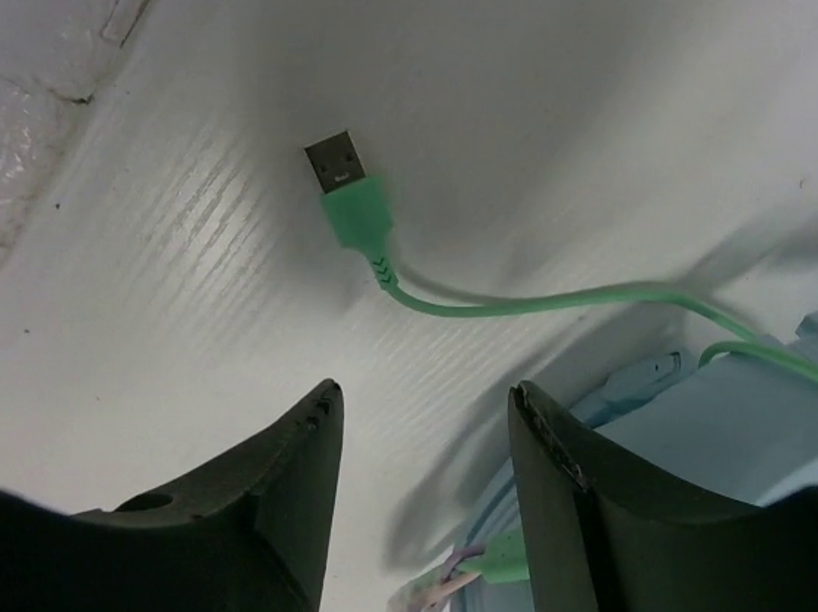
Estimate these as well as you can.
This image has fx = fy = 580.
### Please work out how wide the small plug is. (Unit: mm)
11 mm

